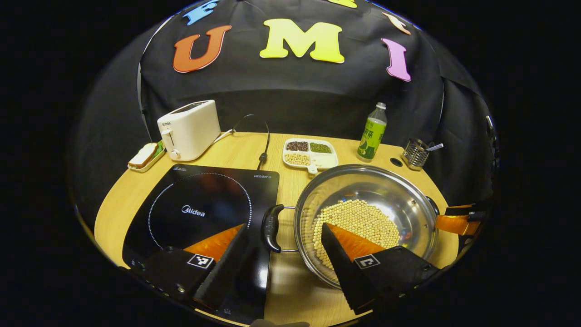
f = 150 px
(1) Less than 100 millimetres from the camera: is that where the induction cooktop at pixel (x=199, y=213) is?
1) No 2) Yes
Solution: 1
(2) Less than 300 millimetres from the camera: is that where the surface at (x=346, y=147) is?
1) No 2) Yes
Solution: 1
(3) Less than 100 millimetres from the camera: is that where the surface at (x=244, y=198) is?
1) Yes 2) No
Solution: 2
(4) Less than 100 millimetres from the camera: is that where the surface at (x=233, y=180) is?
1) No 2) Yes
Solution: 1
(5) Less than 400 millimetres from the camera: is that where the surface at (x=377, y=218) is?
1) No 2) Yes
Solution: 2
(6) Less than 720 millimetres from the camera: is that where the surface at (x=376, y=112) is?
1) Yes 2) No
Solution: 1
